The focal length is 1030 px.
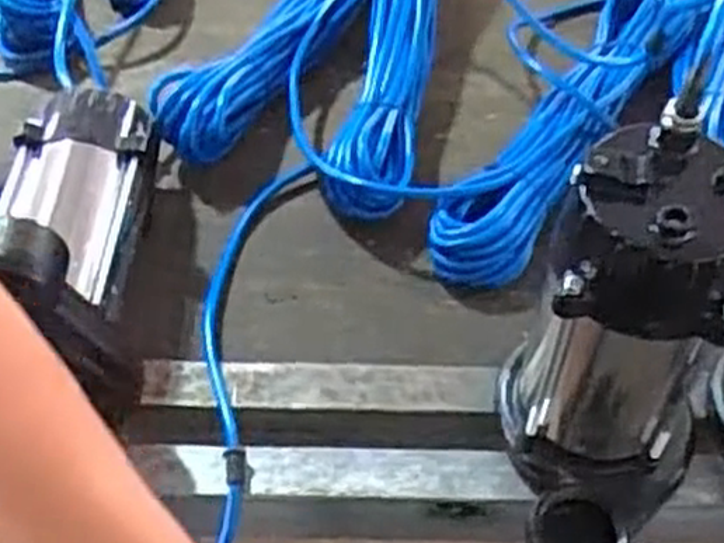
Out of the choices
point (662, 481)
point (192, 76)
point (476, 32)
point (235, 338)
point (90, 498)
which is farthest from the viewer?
point (476, 32)

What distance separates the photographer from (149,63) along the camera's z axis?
2.877 feet

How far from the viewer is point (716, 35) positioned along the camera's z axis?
0.747 metres

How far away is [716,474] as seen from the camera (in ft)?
2.100

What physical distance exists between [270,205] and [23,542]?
38.7 cm

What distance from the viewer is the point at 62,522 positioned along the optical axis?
436 mm

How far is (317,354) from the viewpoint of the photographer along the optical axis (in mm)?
705

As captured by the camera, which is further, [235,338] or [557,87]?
[557,87]

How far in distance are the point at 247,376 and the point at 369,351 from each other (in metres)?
0.085

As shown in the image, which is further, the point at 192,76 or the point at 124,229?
the point at 192,76

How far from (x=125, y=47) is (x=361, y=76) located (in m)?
0.208

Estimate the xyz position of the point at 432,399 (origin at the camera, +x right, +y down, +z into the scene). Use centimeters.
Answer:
(4.6, 8.3, 67.5)

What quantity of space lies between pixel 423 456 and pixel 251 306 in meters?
0.164

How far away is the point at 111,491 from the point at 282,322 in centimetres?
29.2

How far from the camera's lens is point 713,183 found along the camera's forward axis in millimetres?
495

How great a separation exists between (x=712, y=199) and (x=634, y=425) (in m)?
0.174

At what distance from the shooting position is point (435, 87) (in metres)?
0.856

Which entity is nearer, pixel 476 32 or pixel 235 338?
pixel 235 338

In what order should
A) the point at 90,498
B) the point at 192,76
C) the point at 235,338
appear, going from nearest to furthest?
the point at 90,498 → the point at 235,338 → the point at 192,76

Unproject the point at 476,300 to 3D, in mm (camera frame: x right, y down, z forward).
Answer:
(81, 21, 734)

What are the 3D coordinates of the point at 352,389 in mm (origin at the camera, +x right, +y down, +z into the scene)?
(-6, 77, 682)

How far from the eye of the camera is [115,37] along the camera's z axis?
0.879 metres

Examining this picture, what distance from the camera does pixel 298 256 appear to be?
75.0cm
